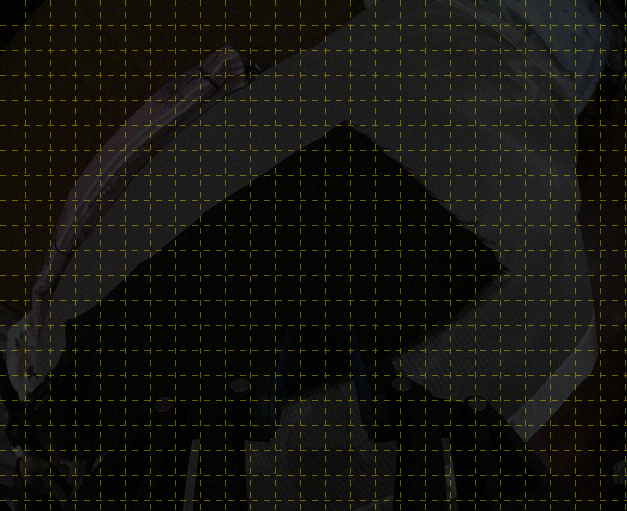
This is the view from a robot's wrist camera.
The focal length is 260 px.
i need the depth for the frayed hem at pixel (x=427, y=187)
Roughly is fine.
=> 169 millimeters
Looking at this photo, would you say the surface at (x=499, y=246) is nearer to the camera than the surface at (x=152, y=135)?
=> Yep
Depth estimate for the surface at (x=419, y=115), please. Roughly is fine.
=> 208 millimeters
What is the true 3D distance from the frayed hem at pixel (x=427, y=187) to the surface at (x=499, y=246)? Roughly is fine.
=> 66 millimeters
